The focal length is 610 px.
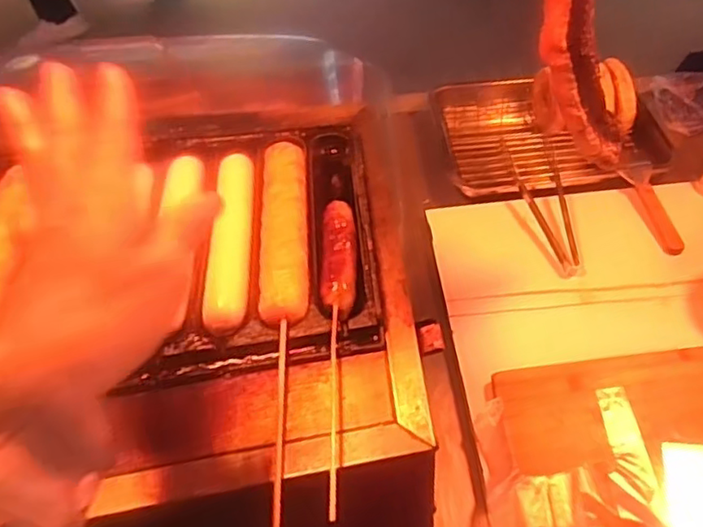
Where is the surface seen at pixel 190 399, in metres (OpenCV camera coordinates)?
(-0.088, 0.076, 0.391)

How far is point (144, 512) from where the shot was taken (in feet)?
1.139

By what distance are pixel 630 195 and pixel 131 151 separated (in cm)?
69.5

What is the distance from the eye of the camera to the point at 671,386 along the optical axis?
604 mm

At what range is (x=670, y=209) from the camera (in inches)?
30.44

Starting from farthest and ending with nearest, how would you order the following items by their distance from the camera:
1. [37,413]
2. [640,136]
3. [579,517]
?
[640,136], [579,517], [37,413]

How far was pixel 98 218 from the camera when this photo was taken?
0.273m

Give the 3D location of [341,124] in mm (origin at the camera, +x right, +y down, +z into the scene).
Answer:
(-6, -125, 538)

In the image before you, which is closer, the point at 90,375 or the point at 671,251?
the point at 90,375

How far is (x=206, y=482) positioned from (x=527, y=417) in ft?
1.148

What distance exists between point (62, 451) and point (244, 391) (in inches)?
5.89

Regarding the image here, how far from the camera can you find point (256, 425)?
14.93 inches

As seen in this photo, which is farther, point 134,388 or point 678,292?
point 678,292

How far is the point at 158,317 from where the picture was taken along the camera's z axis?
27.2 centimetres

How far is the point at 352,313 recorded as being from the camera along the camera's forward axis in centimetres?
41.5

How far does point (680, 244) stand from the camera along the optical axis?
0.721 metres

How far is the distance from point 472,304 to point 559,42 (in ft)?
1.171

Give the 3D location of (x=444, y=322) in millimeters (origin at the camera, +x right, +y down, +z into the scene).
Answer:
(114, 68, 723)

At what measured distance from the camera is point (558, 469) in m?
0.569

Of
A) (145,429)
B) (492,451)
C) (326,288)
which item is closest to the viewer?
(145,429)

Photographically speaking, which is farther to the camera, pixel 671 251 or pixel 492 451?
pixel 671 251

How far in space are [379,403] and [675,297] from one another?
48.6 cm

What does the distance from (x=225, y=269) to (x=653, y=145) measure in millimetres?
709
